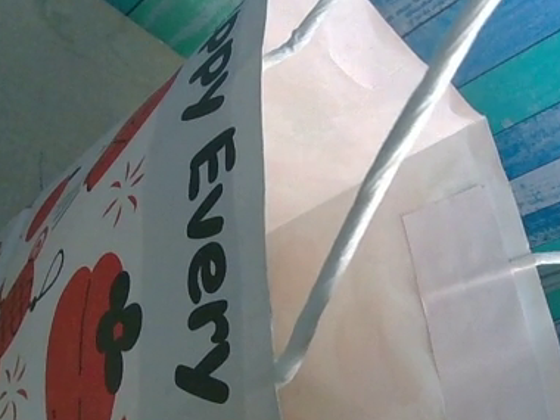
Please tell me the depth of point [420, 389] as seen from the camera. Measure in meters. About 0.226 meters.
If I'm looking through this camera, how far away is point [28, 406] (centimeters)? About 17.2 centimeters.
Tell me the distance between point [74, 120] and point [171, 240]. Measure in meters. About 0.322 meters.
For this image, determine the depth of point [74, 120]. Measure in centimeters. About 42.9 centimeters.
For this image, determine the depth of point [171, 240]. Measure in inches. About 5.4 inches.
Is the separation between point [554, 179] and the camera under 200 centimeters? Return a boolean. True
